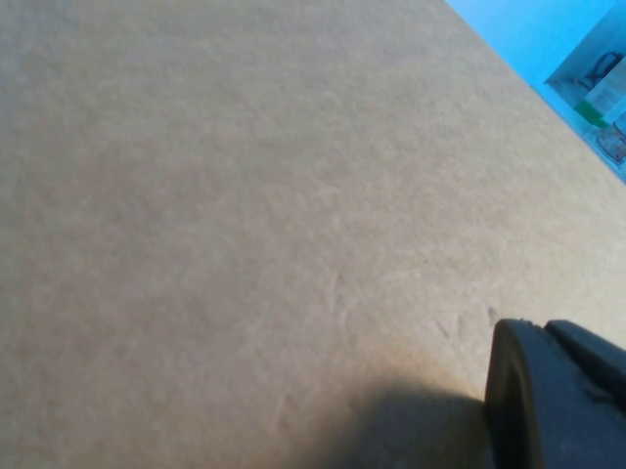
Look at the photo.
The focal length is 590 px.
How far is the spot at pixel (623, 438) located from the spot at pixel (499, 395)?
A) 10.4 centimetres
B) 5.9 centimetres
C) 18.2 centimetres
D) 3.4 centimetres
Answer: D)
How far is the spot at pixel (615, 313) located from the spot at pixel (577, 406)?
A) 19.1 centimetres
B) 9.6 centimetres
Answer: B)
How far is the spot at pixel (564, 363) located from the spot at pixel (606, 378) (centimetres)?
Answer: 0.7 centimetres
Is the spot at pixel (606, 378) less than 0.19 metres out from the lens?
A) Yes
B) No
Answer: A)
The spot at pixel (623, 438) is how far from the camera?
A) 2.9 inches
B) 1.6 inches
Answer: A)
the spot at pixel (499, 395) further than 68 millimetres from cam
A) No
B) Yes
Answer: B)
